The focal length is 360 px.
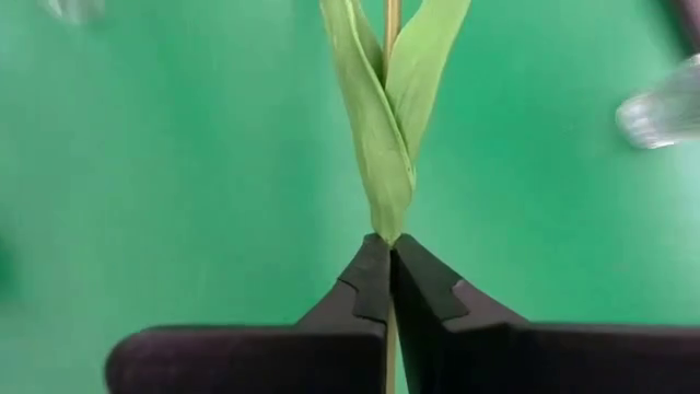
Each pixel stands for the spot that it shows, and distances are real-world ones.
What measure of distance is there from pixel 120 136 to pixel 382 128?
11.56 inches

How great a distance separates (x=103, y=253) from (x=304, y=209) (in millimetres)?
168

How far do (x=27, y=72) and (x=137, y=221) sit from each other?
0.565 ft

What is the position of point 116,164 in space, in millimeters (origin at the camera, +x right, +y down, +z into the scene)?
(-203, -27, 305)

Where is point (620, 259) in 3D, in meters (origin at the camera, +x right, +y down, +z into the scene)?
(0.269, 0.063, 0.347)

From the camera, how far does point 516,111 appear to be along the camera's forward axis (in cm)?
37.1

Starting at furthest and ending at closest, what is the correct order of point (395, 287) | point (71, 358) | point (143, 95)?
point (143, 95) → point (71, 358) → point (395, 287)

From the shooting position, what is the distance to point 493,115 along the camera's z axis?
366mm

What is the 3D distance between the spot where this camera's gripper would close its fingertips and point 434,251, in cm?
22.8

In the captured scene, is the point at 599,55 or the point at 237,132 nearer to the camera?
the point at 237,132

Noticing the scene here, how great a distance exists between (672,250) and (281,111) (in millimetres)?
417

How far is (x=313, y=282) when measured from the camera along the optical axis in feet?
0.996

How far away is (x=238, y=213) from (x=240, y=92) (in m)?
0.117

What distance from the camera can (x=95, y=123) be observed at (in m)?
0.311

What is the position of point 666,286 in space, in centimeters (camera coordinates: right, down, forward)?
(31.4, 8.9, 34.7)

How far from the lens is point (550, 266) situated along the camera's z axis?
1.102 feet

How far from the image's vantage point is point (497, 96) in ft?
1.219

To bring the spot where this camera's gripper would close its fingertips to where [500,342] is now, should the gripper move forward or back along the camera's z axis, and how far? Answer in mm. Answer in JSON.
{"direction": "back", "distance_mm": 66}

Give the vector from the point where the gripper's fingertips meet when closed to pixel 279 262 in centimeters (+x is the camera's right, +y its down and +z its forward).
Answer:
(-7.1, 3.8, 19.4)

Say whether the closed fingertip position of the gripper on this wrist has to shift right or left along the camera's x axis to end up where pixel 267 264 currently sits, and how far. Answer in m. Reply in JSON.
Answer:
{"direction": "left", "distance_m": 0.081}

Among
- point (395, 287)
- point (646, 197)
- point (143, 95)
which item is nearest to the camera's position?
point (395, 287)

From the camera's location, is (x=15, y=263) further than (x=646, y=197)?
No

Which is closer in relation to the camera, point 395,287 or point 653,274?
point 395,287

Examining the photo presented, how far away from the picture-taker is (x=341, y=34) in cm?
10.6

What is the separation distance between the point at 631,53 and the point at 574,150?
0.158 metres

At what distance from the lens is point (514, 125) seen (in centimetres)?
36.6

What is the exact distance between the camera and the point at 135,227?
0.967ft
